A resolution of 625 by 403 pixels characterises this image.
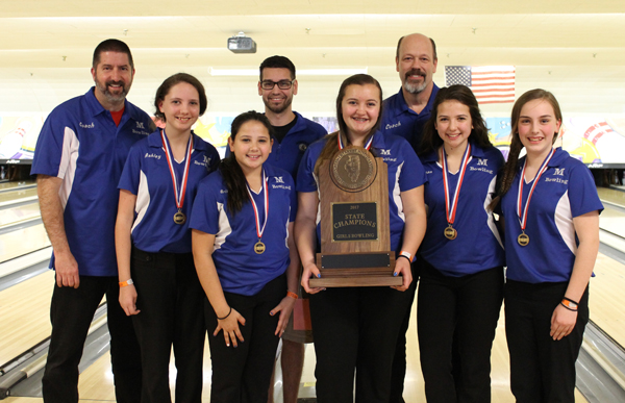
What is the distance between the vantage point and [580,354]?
3.02m

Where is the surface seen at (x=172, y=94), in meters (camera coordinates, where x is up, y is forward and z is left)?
(0.42, 1.86, 0.54)

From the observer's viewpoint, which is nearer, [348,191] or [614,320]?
[348,191]

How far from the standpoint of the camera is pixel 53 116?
191 centimetres

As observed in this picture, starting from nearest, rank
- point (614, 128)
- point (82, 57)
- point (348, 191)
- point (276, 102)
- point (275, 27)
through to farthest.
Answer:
point (348, 191) < point (276, 102) < point (275, 27) < point (82, 57) < point (614, 128)

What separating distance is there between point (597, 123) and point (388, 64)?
5229 mm

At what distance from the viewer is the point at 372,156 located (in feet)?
5.59

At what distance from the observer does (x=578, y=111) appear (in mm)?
10273

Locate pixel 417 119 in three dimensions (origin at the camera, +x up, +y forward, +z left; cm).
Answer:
(38, 222, -49)

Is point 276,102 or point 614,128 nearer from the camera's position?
point 276,102

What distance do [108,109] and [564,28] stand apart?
5521mm

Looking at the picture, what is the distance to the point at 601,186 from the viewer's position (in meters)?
10.4

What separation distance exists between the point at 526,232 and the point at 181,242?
1.27 meters

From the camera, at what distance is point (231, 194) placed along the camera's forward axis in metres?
1.74

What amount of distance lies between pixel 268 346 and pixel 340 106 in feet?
3.10

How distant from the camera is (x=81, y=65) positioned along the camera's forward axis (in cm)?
828

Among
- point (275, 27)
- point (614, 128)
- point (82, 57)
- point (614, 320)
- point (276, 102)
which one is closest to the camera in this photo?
point (276, 102)

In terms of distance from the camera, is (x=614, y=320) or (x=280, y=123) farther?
(x=614, y=320)

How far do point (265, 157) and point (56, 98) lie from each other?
10.7 meters

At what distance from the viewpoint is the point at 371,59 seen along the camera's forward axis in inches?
304

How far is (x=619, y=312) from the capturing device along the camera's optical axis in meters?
3.53

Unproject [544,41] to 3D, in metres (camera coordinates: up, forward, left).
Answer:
(2.09, 6.22, -3.02)

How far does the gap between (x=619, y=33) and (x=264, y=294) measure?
20.1ft
